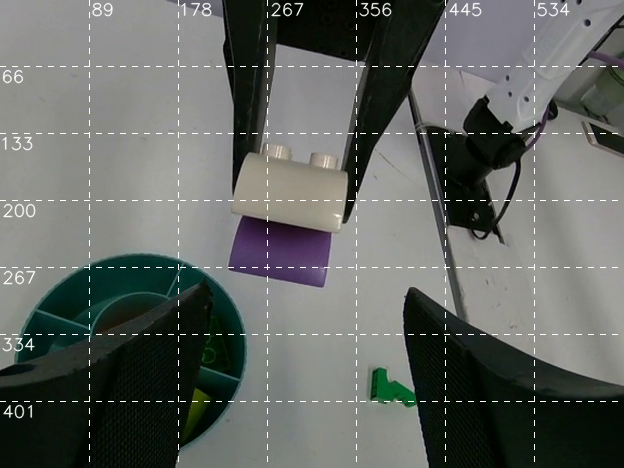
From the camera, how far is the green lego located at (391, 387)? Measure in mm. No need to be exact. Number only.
431

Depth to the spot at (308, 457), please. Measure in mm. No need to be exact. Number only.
381

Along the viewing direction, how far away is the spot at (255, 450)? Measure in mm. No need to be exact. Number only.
369

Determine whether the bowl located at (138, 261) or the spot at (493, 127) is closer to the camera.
bowl located at (138, 261)

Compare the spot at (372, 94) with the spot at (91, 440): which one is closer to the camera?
spot at (91, 440)

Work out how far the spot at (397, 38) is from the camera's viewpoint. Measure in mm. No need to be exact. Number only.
127

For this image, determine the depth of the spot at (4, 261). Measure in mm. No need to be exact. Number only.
381

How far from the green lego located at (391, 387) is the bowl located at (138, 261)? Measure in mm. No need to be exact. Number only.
275

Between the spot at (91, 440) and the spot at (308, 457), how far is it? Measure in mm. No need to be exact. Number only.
350

